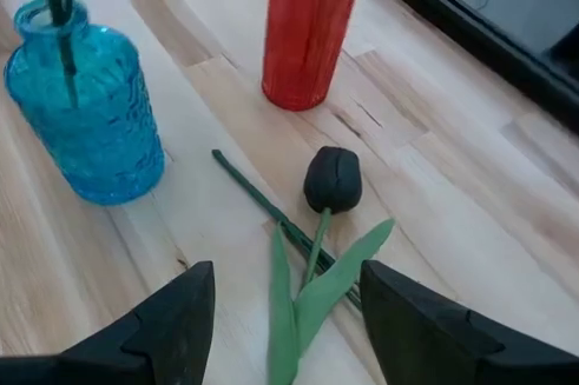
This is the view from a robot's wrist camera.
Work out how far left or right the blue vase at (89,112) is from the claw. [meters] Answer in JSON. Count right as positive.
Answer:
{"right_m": -0.086}
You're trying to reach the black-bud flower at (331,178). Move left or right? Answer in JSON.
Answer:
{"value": "right"}
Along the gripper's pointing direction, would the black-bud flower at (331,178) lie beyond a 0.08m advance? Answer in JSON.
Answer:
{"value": true}
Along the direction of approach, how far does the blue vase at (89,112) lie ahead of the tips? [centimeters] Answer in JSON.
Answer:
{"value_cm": 8.4}
